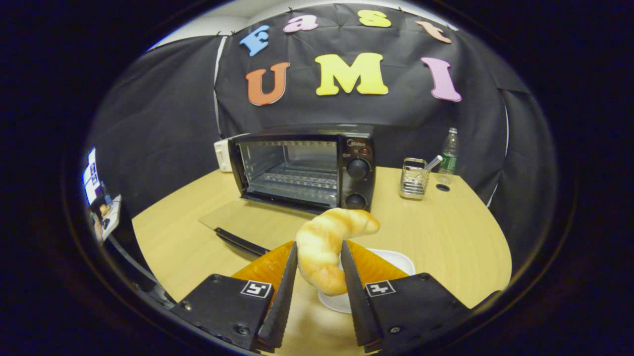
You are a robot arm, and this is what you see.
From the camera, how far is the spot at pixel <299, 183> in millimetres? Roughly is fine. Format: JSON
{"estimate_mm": 428}
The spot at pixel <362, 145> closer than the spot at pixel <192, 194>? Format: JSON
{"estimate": true}
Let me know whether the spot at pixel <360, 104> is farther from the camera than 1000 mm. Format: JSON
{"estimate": false}
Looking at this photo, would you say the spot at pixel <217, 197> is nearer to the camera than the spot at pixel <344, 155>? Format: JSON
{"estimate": false}
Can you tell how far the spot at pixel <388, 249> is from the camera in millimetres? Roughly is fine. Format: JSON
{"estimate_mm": 244}
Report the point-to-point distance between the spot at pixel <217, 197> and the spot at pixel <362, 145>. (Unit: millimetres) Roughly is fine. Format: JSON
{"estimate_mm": 474}
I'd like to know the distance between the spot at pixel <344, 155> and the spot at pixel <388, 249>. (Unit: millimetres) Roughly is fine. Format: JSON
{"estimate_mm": 209}
